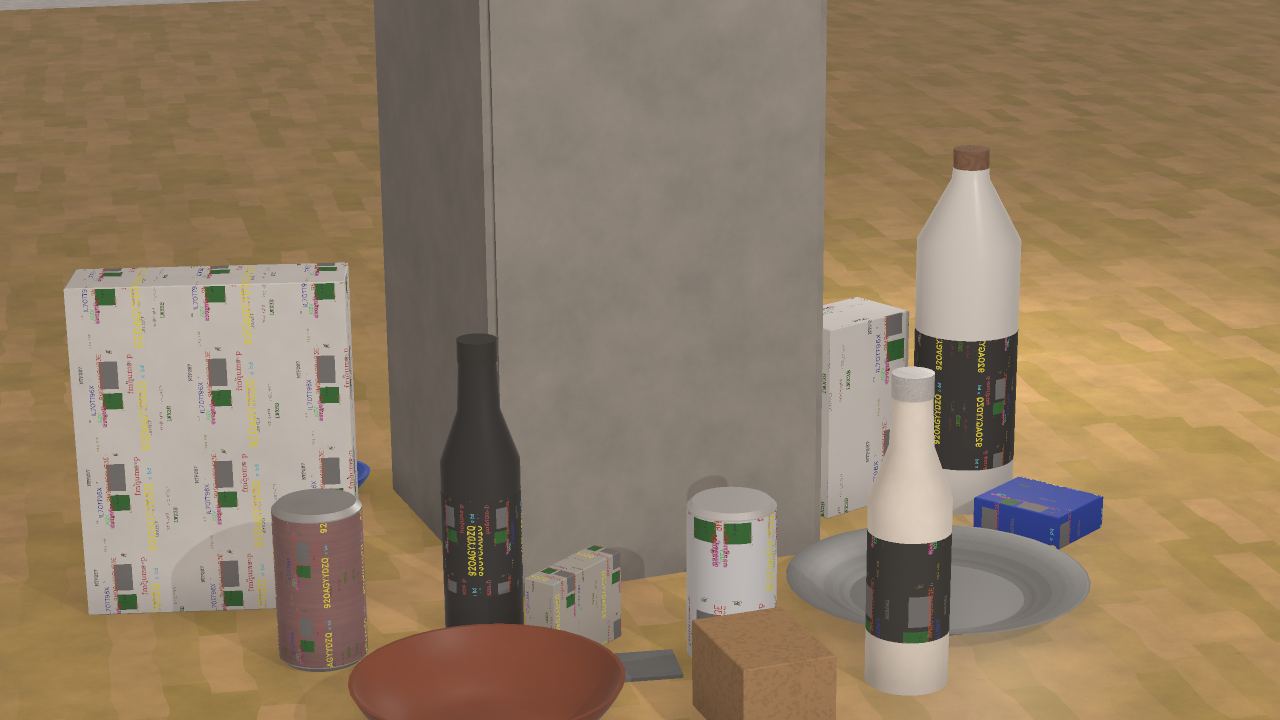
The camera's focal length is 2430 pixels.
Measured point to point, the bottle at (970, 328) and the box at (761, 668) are 0.5 meters apart.
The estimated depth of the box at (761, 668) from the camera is 1.6 meters.
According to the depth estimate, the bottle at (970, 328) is 2.0 meters from the camera.
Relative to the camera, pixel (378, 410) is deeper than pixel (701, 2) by 0.5 meters.
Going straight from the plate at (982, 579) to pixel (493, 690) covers 0.4 meters.
